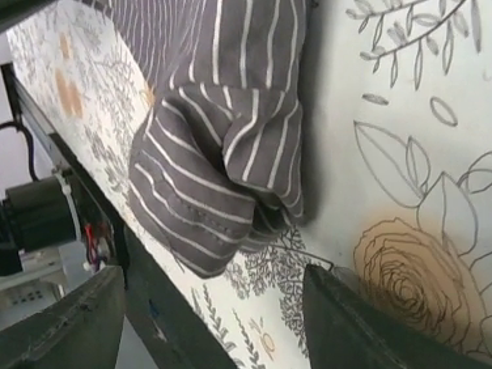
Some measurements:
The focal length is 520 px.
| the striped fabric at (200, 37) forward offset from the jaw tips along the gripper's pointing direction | 0.028 meters |
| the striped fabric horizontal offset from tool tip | 0.003 meters to the left |
